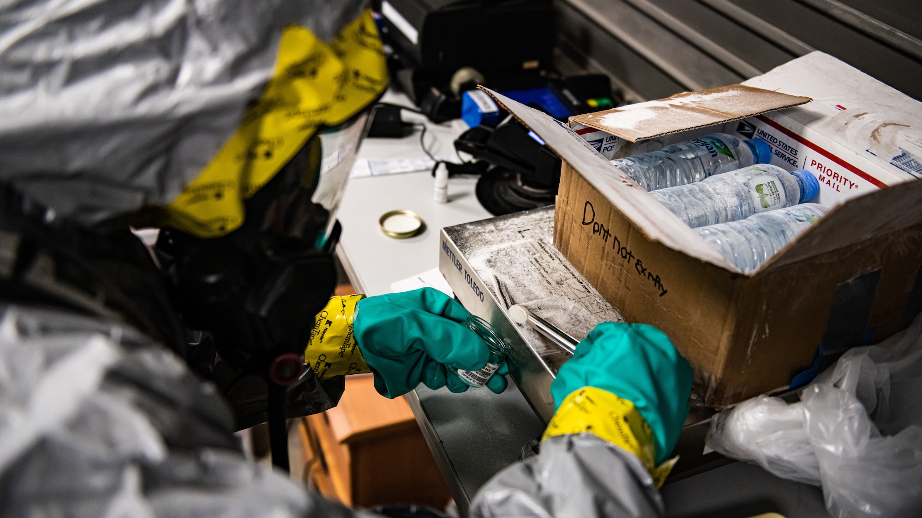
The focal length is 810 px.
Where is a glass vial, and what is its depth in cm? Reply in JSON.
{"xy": [494, 352], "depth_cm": 77.3}
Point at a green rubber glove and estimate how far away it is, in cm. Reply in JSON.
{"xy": [419, 341], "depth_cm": 75.9}
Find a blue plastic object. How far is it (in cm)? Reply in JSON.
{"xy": [541, 101], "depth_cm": 124.8}
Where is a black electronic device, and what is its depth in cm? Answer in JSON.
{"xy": [511, 167], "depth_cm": 110.5}
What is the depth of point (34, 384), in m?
0.471
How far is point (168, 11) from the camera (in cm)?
51.9
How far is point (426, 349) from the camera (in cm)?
76.3
